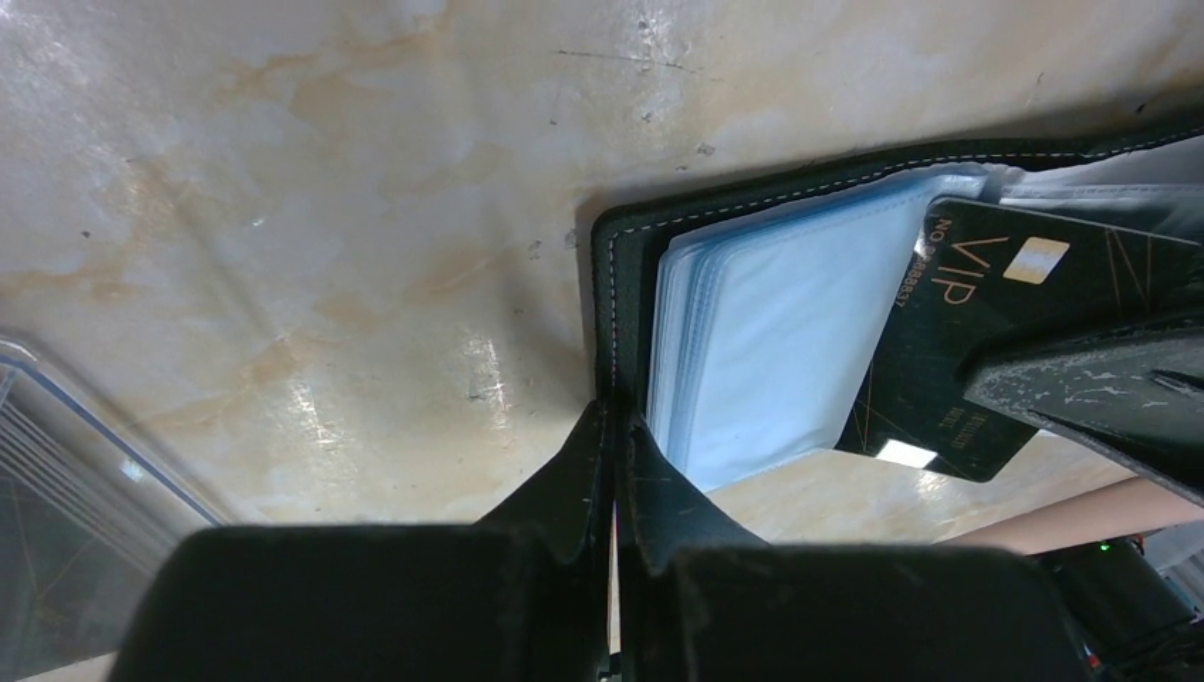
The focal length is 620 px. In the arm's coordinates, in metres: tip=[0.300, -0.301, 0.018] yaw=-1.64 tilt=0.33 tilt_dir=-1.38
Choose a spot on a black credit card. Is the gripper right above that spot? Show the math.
Black credit card: pixel (1021, 276)
Going straight down, the gripper lands at: (606, 406)
Error right in the image ~ 0.089 m
Error up in the image ~ 0.035 m
Image right, in the arm's axes = (cos(yaw), sin(yaw)) = (cos(-1.64), sin(-1.64)) = (-0.069, -0.998)
Image up, in the arm's axes = (-sin(yaw), cos(yaw)) = (0.998, -0.069)
Move = error right * image right + error up * image up = 0.089 * (-0.069, -0.998) + 0.035 * (0.998, -0.069) = (0.029, -0.091) m
Target = tip + move = (0.300, -0.301) + (0.029, -0.091) = (0.329, -0.392) m
Length of the move = sqrt(0.029**2 + (-0.091)**2) = 0.096 m
Lined up (within 0.02 m)? 0.096 >= 0.02, so no
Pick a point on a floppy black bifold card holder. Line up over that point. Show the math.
Floppy black bifold card holder: pixel (638, 228)
Going straight down, the gripper lands at: (606, 406)
Error right in the image ~ 0.004 m
Error up in the image ~ 0.056 m
Image right, in the arm's axes = (cos(yaw), sin(yaw)) = (cos(-1.64), sin(-1.64)) = (-0.069, -0.998)
Image up, in the arm's axes = (-sin(yaw), cos(yaw)) = (0.998, -0.069)
Move = error right * image right + error up * image up = 0.004 * (-0.069, -0.998) + 0.056 * (0.998, -0.069) = (0.056, -0.008) m
Target = tip + move = (0.300, -0.301) + (0.056, -0.008) = (0.356, -0.309) m
Length of the move = sqrt(0.056**2 + (-0.008)**2) = 0.057 m
Already lined up (within 0.02 m)? 0.057 >= 0.02, so no
